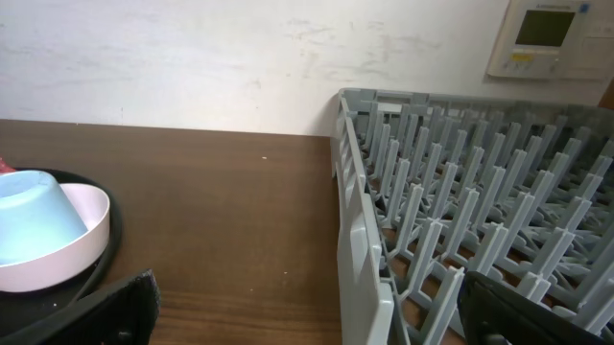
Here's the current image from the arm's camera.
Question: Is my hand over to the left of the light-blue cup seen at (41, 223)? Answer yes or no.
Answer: no

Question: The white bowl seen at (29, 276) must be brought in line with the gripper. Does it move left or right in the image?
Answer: right

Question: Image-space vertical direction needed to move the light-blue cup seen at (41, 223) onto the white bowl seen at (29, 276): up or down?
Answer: down

